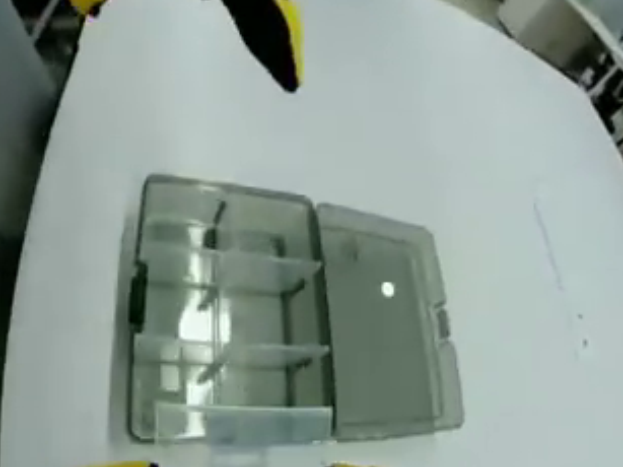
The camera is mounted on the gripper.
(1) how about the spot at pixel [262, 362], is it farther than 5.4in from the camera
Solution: Yes
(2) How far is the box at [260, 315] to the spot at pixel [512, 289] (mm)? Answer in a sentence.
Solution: From the box at [260, 315] to the spot at pixel [512, 289] it is 287mm.
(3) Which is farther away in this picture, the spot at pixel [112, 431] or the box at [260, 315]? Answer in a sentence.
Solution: Between the spot at pixel [112, 431] and the box at [260, 315], the object deeper in the scene is the box at [260, 315].
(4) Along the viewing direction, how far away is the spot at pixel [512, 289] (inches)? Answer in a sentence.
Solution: From where the picture was taken, the spot at pixel [512, 289] is about 16.7in away.
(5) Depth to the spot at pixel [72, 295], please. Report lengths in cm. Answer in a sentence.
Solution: Relative to the camera, the spot at pixel [72, 295] sits at a depth of 24.0cm.
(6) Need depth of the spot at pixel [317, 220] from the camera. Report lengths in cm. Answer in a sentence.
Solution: Along the camera's viewing axis, the spot at pixel [317, 220] is 29.6cm out.
